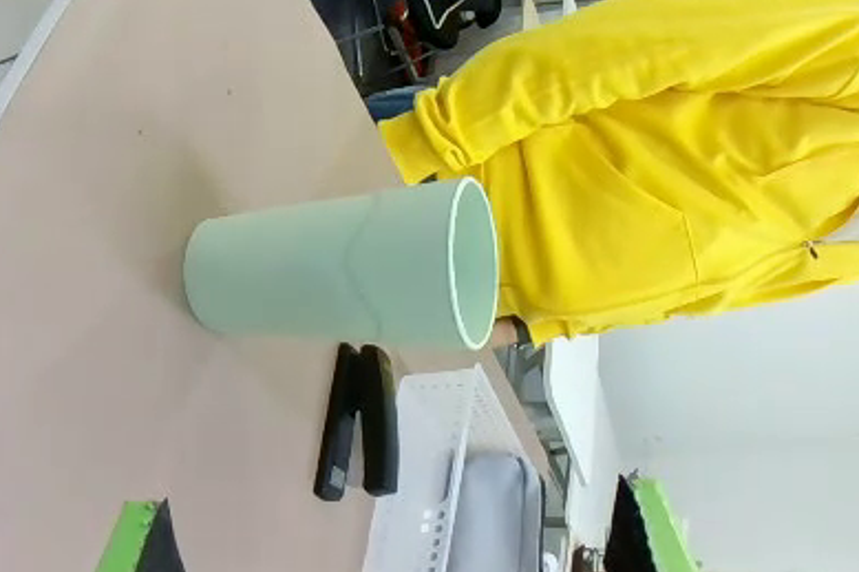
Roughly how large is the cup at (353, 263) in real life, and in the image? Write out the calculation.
Real size ≈ 17.6 cm
Edges: (184, 263), (497, 263)
Apparent size = 497 - 184 = 313 px
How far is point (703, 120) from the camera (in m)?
0.80
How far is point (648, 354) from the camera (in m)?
3.16
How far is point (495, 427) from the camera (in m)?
0.80
